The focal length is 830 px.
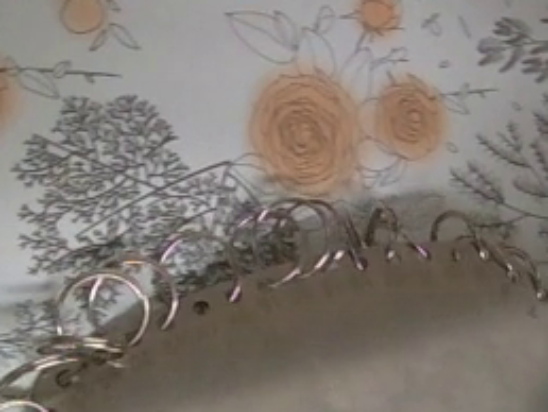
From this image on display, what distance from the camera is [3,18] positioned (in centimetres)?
21.5

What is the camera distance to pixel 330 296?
243mm

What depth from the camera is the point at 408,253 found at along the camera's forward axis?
261mm

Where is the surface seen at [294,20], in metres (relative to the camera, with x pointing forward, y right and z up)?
(0.261, 0.006, 0.060)

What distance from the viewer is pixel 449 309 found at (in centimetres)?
25.9

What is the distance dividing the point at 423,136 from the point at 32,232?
0.14m

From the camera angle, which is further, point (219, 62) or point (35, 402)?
point (219, 62)

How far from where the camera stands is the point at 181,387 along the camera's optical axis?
0.728ft

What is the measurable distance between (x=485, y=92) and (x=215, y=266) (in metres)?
0.13

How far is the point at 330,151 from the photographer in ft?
0.86

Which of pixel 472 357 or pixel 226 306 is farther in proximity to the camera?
pixel 472 357

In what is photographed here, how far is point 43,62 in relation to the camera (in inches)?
8.63

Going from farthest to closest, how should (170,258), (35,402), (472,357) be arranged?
(472,357)
(170,258)
(35,402)

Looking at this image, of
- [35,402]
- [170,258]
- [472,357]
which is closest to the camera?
[35,402]

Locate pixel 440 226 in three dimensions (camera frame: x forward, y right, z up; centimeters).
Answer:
(28.1, 5.6, -0.6)

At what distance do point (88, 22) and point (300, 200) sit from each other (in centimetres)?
8.2

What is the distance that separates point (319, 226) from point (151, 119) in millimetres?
62

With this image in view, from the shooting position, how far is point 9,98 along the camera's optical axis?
8.41 inches

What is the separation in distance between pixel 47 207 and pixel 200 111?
0.05 meters

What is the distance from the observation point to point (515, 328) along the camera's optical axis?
0.26 m

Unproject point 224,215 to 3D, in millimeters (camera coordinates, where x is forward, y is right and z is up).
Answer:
(241, -14, -2)

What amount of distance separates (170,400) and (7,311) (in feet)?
0.15
